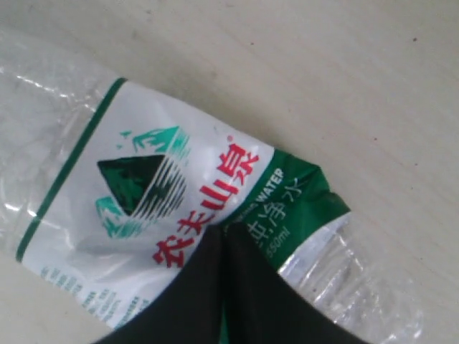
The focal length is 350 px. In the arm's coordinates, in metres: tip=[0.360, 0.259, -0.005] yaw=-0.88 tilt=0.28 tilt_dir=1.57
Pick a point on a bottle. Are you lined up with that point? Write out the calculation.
Bottle: pixel (166, 185)
Where the gripper would land: (230, 244)
Error right in the picture ≈ -0.015 m
Error up in the picture ≈ 0.026 m
Picture right, in the arm's axes = (cos(yaw), sin(yaw)) = (cos(-0.88), sin(-0.88)) = (0.637, -0.771)
Picture up, in the arm's axes = (-sin(yaw), cos(yaw)) = (0.771, 0.637)
Move = error right × picture right + error up × picture up = -0.015 × (0.637, -0.771) + 0.026 × (0.771, 0.637) = (0.010, 0.028) m
New position = tip + move = (0.360, 0.259) + (0.010, 0.028) = (0.370, 0.287) m
Distance to move = √(0.010² + 0.028²) = 0.030 m
Lined up (within 0.02 m)? 0.030 ≥ 0.02, so no
